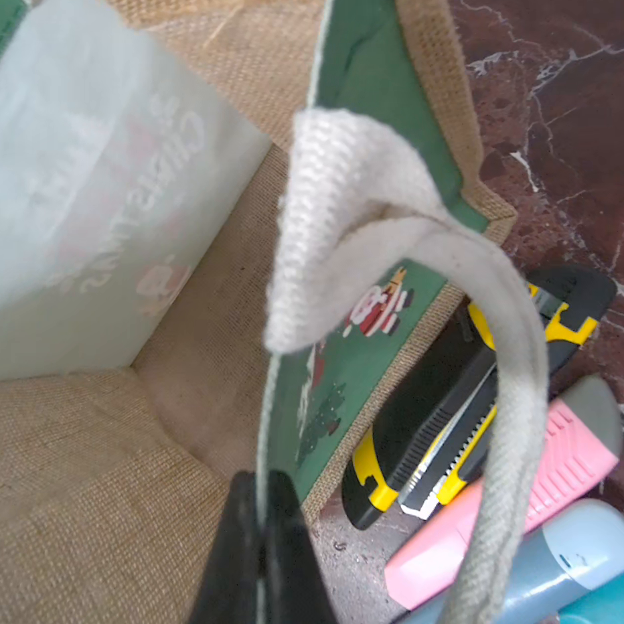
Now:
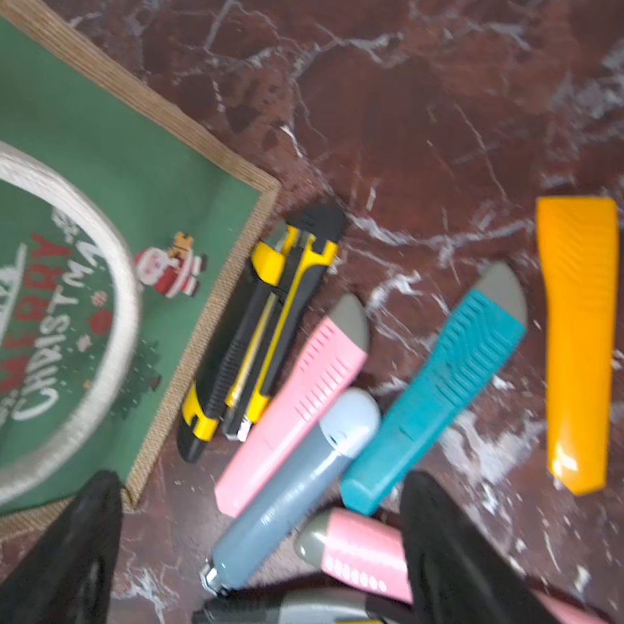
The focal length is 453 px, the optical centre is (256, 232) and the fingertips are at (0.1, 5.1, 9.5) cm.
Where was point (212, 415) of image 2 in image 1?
[395, 485]
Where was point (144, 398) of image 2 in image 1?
[320, 443]
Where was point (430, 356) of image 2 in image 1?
out of view
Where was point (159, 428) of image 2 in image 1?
[330, 477]
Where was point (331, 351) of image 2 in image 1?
[565, 446]
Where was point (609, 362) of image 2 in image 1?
out of view
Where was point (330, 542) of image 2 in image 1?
out of view
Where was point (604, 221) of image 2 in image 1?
out of view
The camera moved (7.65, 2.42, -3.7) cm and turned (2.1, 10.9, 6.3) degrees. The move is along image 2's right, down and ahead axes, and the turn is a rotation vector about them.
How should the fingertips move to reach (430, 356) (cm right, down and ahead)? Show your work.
In image 1: out of view, so can't triangulate
Depth ≈ 26.1 cm
Right of the camera ≈ 10.1 cm
Down from the camera ≈ 6.7 cm
From the fingertips = (right, down, depth) - fingertips = (10.1, 6.7, 26.1) - (0.1, 5.1, 9.5) = (10.0, 1.6, 16.6) cm
If I closed now, would that point be between the fingertips? no
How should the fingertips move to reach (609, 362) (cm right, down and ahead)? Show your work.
In image 1: out of view, so can't triangulate
Depth ≈ 22.5 cm
Right of the camera ≈ 17.6 cm
Down from the camera ≈ 6.0 cm
From the fingertips = (right, down, depth) - fingertips = (17.6, 6.0, 22.5) - (0.1, 5.1, 9.5) = (17.5, 0.9, 13.0) cm
If I closed now, would that point be between the fingertips? no
